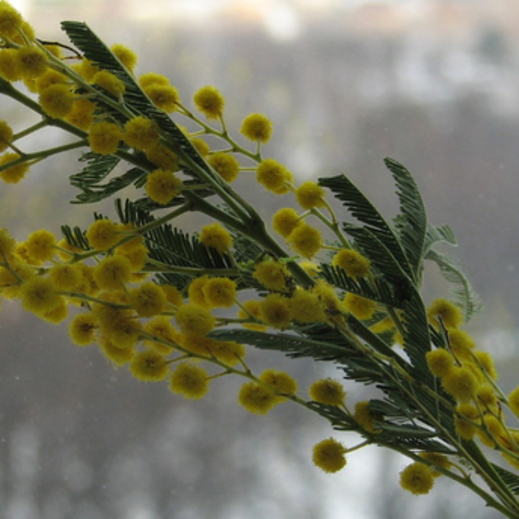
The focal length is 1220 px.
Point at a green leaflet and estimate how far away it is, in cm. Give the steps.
Location: (409, 216)
Opposite edges: (396, 160), (417, 284)
Span in pixels = sqrt((417 - 396)^2 + (284 - 160)^2) = 126 px
True span: about 2.6 cm
Distance from the camera = focal length * true span / span in pixels = 1220 * 2.6 / 126 = 25.2 cm
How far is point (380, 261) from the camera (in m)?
0.241
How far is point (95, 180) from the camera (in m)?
0.243
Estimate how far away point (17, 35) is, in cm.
23.0
